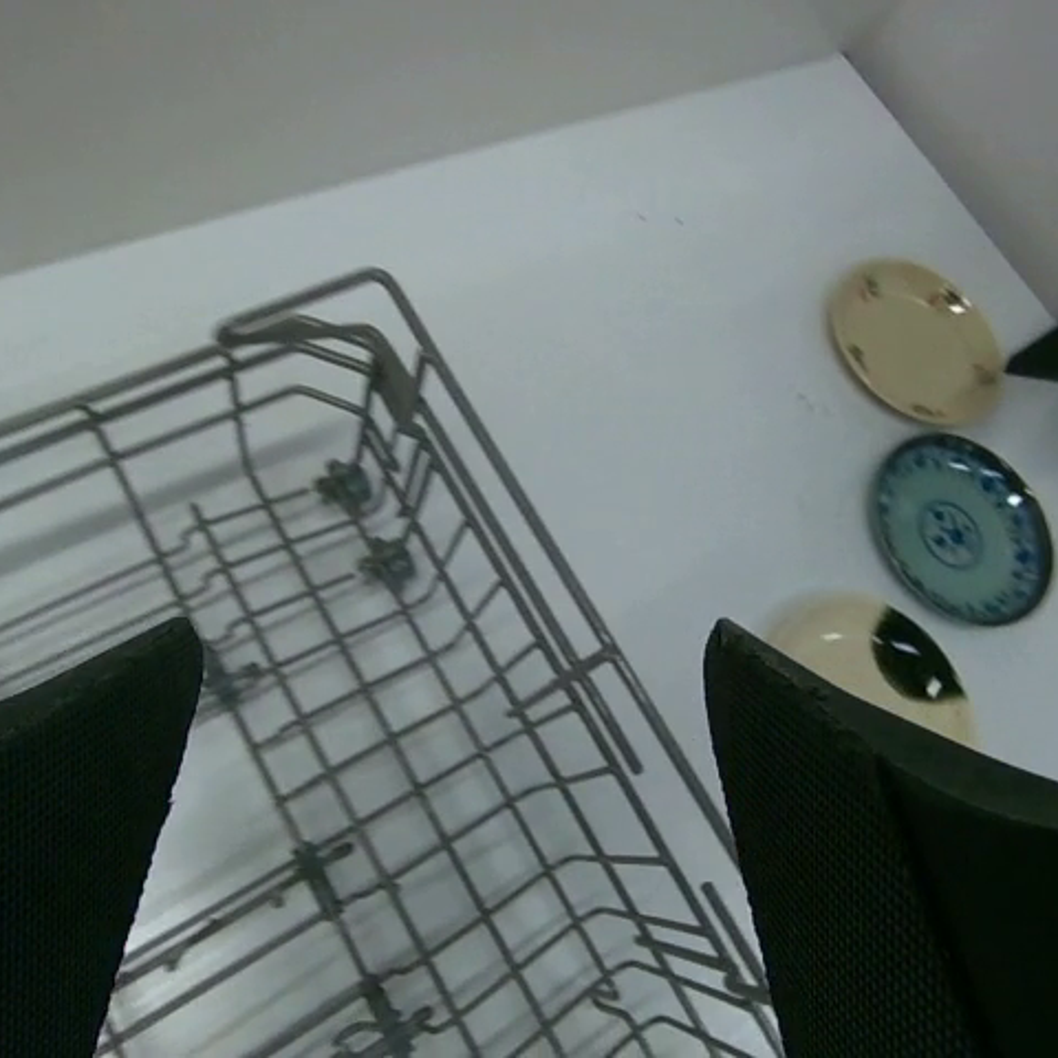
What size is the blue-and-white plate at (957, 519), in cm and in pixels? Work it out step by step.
Actual span ~ 14.7 cm
Edge pixels: (889, 457), (1037, 605)
Apparent span = sqrt((1037 - 889)**2 + (605 - 457)**2) = 209 px
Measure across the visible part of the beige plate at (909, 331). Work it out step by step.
Actual span ~ 15.3 cm
Edge pixels: (849, 274), (986, 412)
Apparent span = sqrt((986 - 849)**2 + (412 - 274)**2) = 194 px
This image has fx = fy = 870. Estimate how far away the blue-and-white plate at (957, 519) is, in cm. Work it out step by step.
Depth = focal length * actual span / apparent span = 870 * 14.7 / 209 = 61.2 cm
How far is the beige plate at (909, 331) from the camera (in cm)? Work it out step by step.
Depth = focal length * actual span / apparent span = 870 * 15.3 / 194 = 68.6 cm
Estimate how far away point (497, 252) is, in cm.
62.5
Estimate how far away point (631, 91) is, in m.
0.692
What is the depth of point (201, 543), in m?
0.496
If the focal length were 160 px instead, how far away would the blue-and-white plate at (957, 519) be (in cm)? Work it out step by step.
Depth = focal length * actual span / apparent span = 160 * 14.7 / 209 = 11.3 cm
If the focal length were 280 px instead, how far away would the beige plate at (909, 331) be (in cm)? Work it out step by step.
Depth = focal length * actual span / apparent span = 280 * 15.3 / 194 = 22.1 cm
